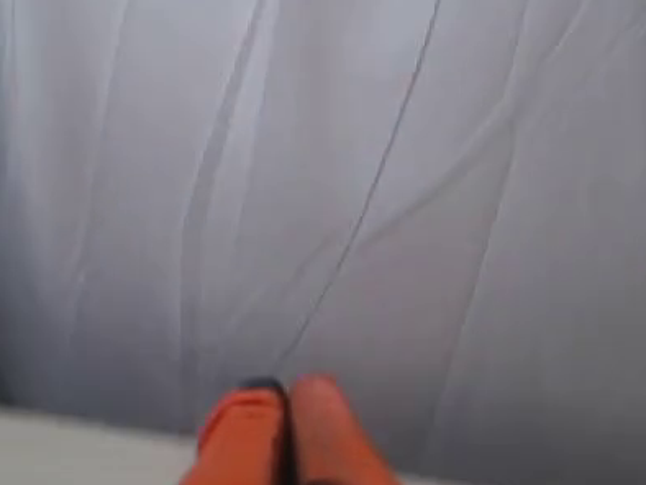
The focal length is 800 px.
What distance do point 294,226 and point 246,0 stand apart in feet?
0.75

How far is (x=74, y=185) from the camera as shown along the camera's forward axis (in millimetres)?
789

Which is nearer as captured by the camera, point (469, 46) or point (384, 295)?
point (469, 46)

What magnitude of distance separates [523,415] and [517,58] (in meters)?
0.40

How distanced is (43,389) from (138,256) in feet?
0.59

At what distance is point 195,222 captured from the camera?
2.668 ft

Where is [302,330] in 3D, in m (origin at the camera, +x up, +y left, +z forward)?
(-0.094, 0.022, 0.867)

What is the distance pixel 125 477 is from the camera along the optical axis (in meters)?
0.64

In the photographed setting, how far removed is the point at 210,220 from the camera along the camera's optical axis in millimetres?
814

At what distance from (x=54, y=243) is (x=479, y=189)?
0.43 meters

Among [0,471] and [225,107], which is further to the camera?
[225,107]

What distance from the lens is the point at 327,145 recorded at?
31.29 inches

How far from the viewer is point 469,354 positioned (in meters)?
0.90

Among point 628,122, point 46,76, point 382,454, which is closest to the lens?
point 46,76

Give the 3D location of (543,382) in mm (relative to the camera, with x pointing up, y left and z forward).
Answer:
(-155, -243, 917)

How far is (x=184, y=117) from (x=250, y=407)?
27.38 inches

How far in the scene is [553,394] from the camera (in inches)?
36.36

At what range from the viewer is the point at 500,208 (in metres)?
0.84

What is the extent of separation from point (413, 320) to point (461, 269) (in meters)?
0.07

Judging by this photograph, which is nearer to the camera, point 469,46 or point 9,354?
point 469,46

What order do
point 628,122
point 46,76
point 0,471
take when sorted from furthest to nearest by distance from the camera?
1. point 628,122
2. point 46,76
3. point 0,471

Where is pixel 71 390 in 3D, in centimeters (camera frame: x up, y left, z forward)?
(-16.0, 27.1, 86.3)

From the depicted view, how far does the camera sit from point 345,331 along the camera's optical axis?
87.4 cm
